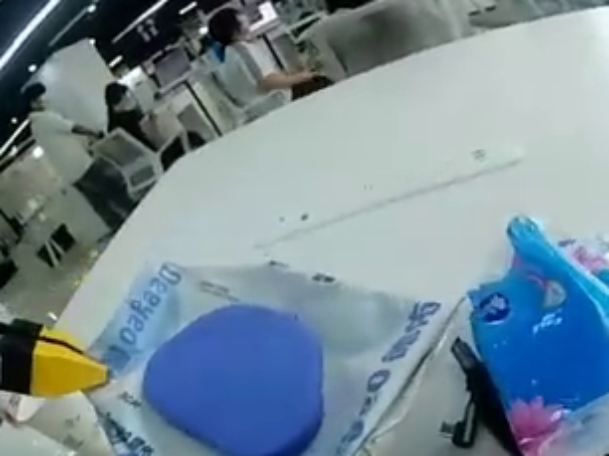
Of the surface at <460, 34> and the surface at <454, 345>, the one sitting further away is the surface at <460, 34>.
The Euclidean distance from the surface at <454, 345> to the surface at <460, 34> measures 50 inches.
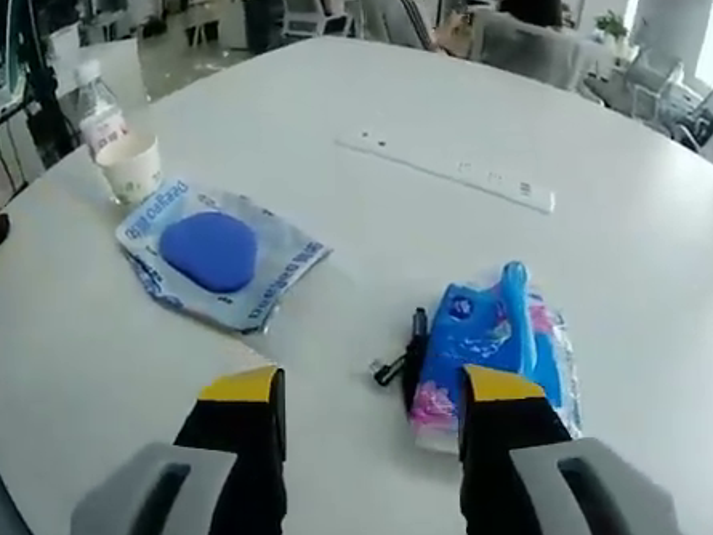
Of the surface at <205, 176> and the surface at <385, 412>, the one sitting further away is the surface at <205, 176>.
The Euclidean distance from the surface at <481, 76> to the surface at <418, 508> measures 33 inches.
